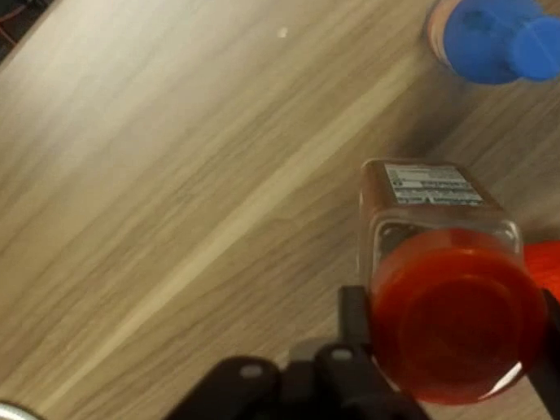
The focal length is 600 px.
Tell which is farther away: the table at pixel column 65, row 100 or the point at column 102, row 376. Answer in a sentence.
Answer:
Of the table at pixel column 65, row 100 and the point at column 102, row 376, the more distant from the viewpoint is the point at column 102, row 376.
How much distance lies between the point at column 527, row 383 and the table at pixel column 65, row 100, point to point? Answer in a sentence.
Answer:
The straight-line distance between the point at column 527, row 383 and the table at pixel column 65, row 100 is 11.1 inches.
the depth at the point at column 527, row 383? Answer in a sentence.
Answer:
Measured from the camera, the point at column 527, row 383 is 12.7 inches away.
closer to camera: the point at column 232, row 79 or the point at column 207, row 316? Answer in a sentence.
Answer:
Comparing how far the point at column 232, row 79 and the point at column 207, row 316 are from the camera, the nearer is the point at column 232, row 79.
